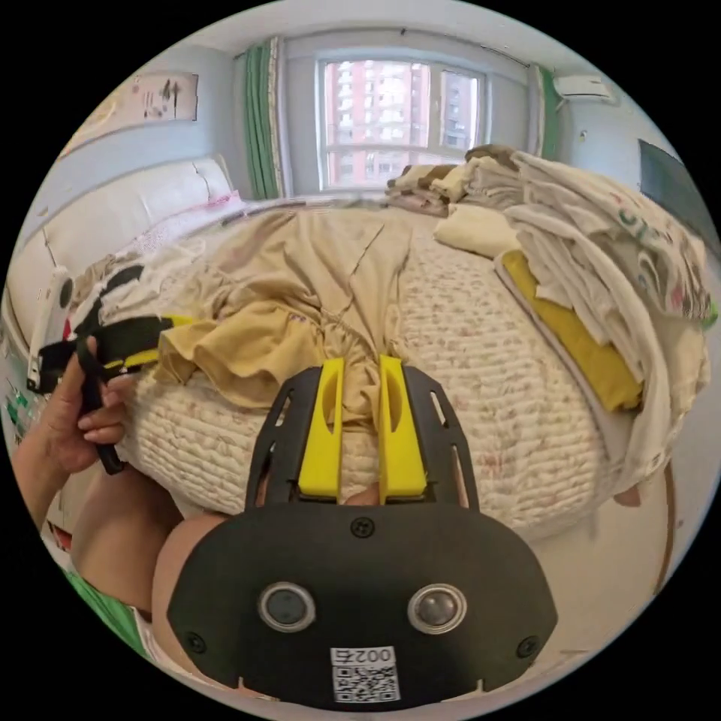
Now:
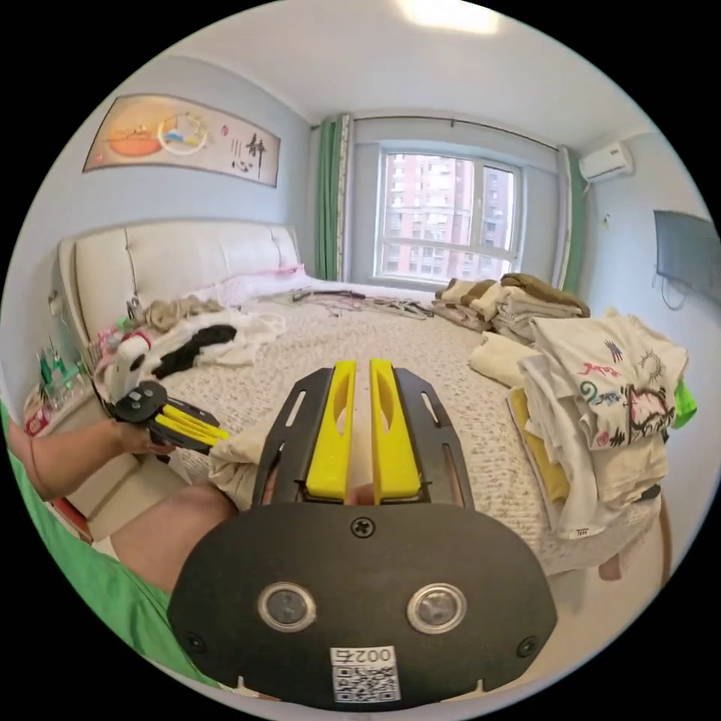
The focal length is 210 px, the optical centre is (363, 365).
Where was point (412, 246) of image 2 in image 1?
[366, 153]
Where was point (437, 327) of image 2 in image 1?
[393, 217]
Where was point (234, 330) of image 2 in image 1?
[141, 268]
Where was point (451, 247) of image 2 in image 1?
[409, 149]
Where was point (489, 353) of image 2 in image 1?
[460, 221]
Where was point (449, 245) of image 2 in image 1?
[408, 148]
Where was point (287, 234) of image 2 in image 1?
[214, 164]
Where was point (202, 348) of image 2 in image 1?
[103, 298]
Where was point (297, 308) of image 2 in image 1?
[226, 230]
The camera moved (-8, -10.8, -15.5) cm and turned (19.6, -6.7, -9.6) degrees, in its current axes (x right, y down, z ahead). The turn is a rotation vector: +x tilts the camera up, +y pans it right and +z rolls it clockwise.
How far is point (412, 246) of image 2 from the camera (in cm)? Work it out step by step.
Same point in image 1: (366, 153)
Lens distortion: too large to triangulate
Depth by eye ≈ 256.9 cm
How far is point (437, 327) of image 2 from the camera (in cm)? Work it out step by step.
Same point in image 1: (393, 217)
Lens distortion: too large to triangulate
Depth by eye ≈ 100.2 cm
